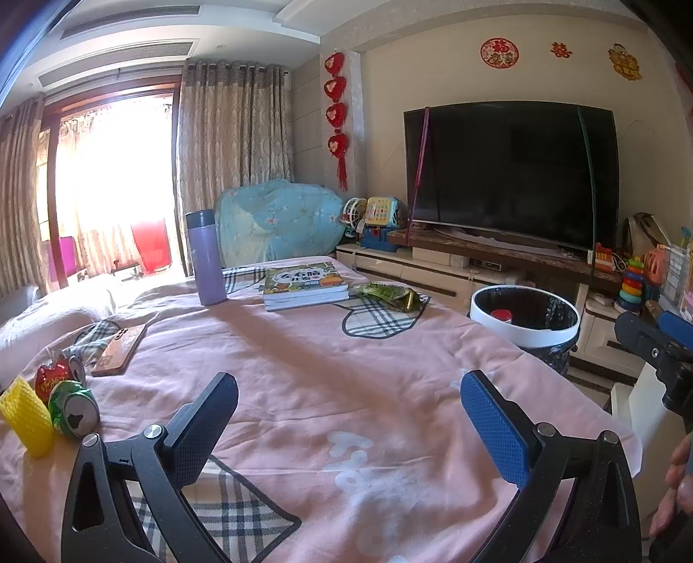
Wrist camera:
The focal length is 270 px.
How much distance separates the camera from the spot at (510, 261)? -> about 42.5 inches
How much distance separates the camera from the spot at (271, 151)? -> about 93.2 inches
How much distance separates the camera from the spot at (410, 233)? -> about 60.6 inches
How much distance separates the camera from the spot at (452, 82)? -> about 50.2 inches
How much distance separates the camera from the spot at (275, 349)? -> about 15.2 inches
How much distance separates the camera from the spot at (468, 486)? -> about 6.0 inches
